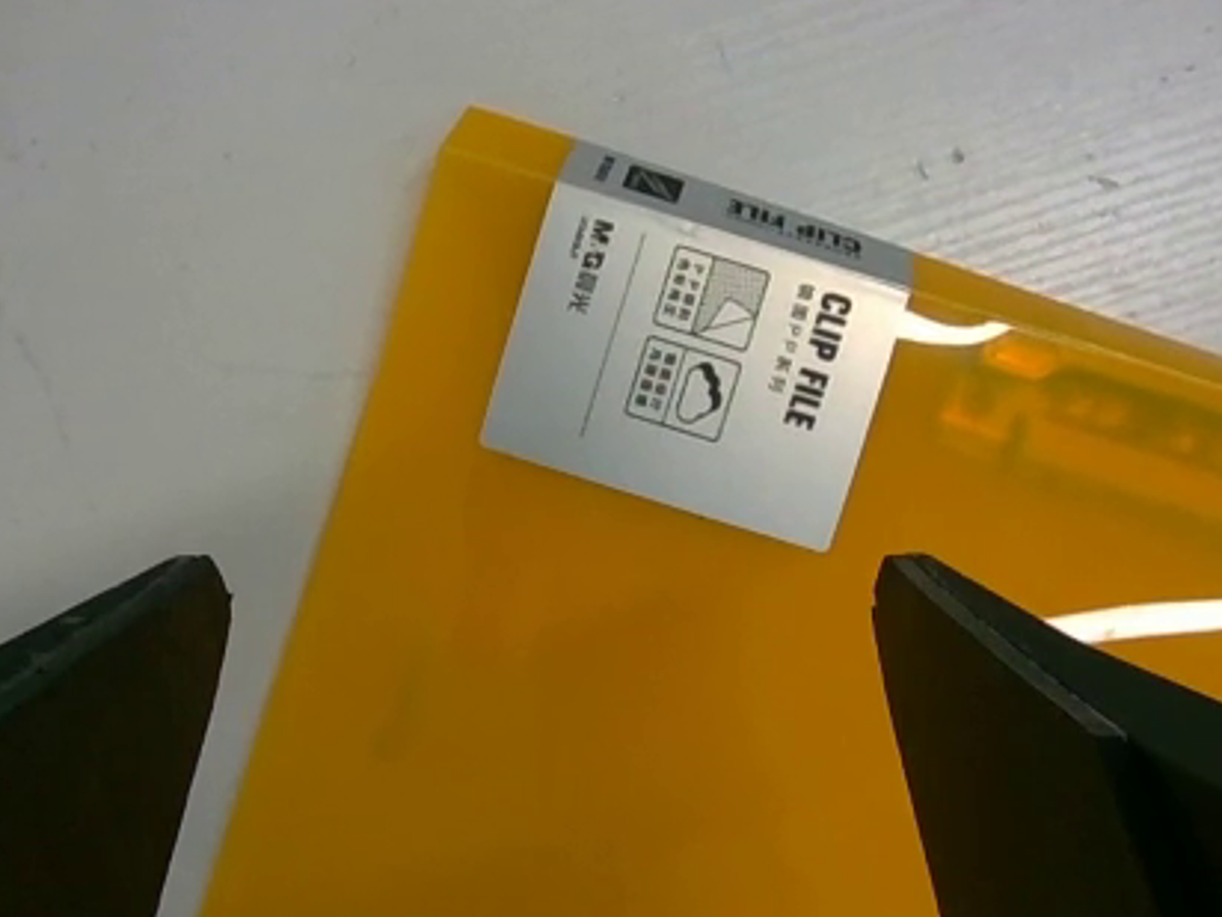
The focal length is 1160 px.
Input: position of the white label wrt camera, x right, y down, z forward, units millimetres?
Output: (21, -22, 217)
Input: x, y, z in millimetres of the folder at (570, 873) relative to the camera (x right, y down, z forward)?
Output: (-4, 84, 231)
